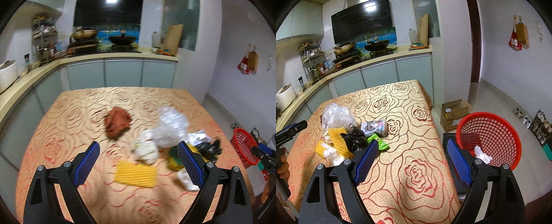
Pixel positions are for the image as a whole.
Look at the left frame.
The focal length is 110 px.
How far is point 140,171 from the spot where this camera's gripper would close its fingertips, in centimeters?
9.0

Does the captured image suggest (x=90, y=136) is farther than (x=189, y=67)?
No

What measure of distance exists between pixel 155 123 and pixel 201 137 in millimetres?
136

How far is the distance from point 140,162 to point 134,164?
0.55 inches

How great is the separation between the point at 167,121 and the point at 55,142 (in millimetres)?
282

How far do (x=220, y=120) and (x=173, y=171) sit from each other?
6.195 feet

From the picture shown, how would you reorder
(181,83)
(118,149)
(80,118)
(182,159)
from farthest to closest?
(181,83) > (80,118) > (118,149) > (182,159)

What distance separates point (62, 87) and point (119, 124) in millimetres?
955

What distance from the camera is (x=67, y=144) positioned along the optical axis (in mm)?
220

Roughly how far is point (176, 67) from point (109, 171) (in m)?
1.16

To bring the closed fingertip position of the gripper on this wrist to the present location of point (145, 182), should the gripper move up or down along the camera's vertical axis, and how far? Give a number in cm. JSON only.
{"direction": "down", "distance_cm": 8.8}

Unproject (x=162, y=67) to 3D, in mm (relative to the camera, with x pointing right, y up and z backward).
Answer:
(258, 493, -1004)

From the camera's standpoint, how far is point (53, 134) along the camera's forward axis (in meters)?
0.23

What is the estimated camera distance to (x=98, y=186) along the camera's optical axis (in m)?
0.16

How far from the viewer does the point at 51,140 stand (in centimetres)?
21.7

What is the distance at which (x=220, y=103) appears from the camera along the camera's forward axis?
1.76m

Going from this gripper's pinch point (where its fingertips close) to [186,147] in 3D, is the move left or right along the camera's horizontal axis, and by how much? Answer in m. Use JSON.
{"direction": "right", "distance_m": 0.050}

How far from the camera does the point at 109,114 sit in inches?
9.78

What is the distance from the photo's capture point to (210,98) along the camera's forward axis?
79.35 inches

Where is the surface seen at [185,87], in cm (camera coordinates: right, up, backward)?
(47.4, 27.3, -96.0)

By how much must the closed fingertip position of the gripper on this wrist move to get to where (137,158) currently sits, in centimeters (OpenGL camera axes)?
(-0.1, -5.9, -8.2)

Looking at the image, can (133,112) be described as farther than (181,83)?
No

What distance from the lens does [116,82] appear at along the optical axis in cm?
98.6

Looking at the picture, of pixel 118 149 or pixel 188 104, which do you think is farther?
pixel 188 104

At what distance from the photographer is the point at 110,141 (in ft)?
0.81

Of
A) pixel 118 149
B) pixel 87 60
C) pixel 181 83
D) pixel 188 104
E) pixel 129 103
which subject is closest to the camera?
pixel 118 149

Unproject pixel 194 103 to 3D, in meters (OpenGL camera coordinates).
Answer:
(0.254, 0.049, -0.427)
